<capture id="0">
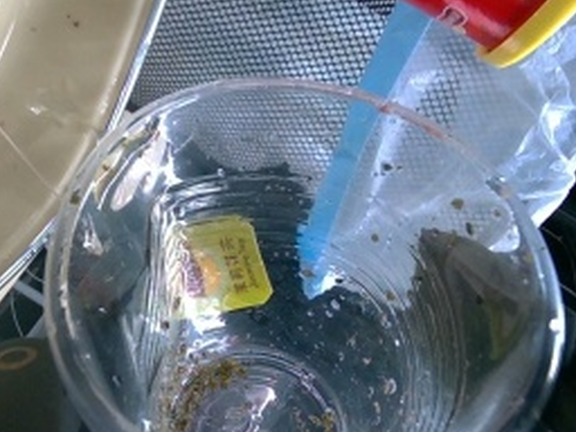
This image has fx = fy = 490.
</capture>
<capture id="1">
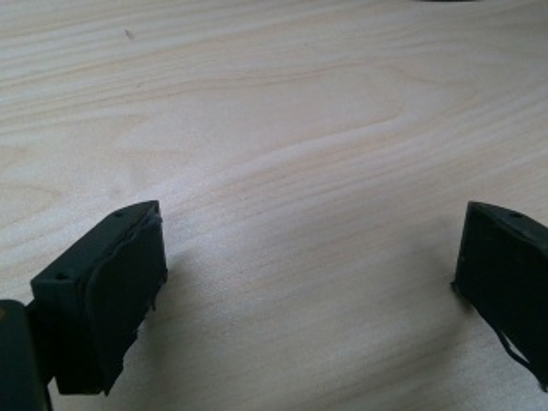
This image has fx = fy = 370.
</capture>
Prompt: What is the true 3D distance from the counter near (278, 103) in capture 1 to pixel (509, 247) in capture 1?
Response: 3.7 inches

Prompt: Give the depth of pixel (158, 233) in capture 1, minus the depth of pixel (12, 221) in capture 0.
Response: -0.8 inches

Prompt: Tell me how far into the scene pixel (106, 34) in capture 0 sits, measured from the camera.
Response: 4.2 inches

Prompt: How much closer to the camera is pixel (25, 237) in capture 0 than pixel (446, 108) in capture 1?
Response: 1.1 inches

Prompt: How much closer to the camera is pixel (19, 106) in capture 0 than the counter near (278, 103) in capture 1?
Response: 1.2 inches

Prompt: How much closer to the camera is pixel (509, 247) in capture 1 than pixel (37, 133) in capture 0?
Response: 1.5 inches

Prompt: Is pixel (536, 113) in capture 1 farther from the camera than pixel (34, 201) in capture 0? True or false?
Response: True

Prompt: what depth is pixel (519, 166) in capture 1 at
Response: 5.0 inches

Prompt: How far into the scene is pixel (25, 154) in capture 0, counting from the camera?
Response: 4.5 inches

